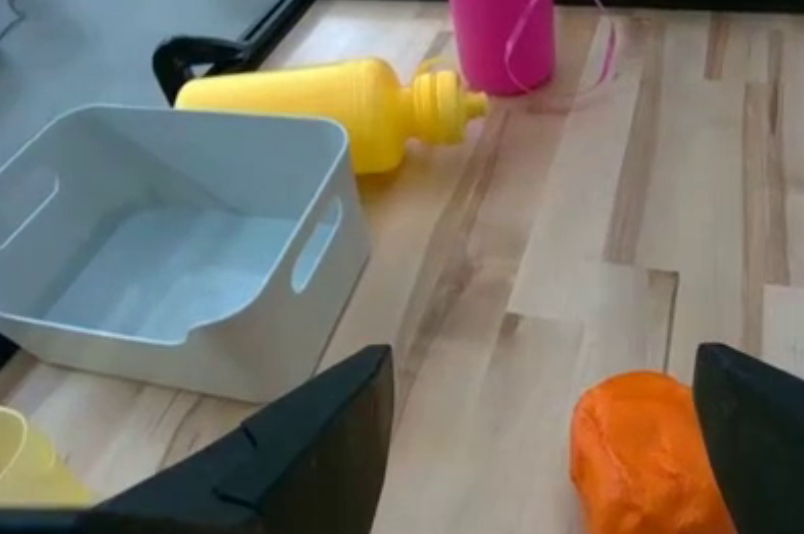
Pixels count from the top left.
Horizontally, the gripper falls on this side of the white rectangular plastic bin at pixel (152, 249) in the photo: right
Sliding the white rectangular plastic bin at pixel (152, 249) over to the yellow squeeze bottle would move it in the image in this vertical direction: up.
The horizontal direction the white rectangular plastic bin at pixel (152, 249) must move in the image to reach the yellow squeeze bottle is right.
